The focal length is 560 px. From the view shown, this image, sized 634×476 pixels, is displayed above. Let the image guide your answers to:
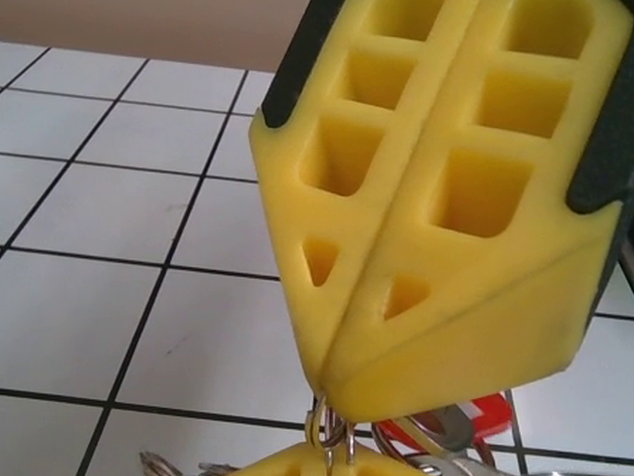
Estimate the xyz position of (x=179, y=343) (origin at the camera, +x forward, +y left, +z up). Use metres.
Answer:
(0.301, 0.074, -0.057)

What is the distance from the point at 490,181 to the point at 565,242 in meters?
0.013

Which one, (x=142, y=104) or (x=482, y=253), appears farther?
(x=142, y=104)

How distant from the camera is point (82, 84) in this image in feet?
1.702

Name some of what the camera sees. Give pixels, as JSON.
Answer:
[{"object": "key", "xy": [484, 421]}, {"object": "keyring", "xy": [331, 429]}]

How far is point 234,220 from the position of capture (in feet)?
1.264

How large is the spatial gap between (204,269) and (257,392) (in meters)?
0.096

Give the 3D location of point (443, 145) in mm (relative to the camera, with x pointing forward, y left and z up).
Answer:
(72, -16, 12)

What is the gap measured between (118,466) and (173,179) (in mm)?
225

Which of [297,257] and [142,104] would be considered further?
[142,104]

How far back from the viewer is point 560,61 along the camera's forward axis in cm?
7.0

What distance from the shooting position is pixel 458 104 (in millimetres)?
73

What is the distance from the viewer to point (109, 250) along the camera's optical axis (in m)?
0.352

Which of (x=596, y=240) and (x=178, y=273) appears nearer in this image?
(x=596, y=240)

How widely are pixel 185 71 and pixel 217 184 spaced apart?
196 mm

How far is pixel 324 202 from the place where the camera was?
0.075 m

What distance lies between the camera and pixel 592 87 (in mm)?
67

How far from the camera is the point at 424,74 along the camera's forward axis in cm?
7.6
